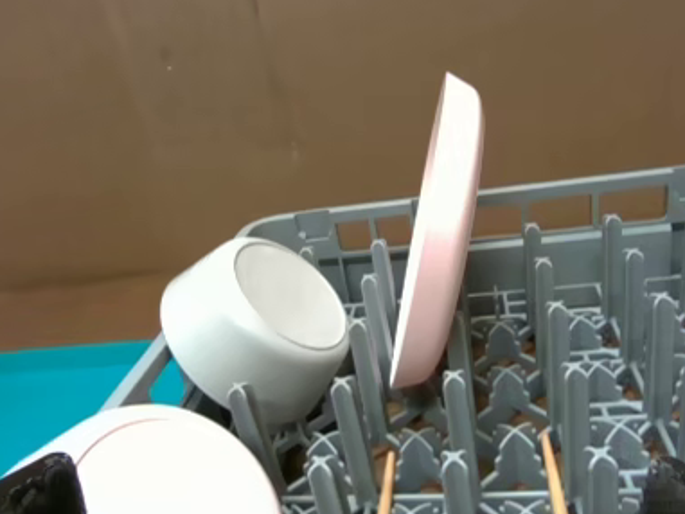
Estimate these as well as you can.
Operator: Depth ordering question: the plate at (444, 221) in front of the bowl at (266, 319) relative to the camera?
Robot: yes
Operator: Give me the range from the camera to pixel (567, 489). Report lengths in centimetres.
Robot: 28.3 cm
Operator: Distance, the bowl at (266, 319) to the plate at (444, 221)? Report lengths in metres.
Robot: 0.113 m
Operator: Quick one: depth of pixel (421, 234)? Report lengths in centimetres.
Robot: 28.0 cm
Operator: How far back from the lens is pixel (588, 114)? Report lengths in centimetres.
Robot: 55.1 cm
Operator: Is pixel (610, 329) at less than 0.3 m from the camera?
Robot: no
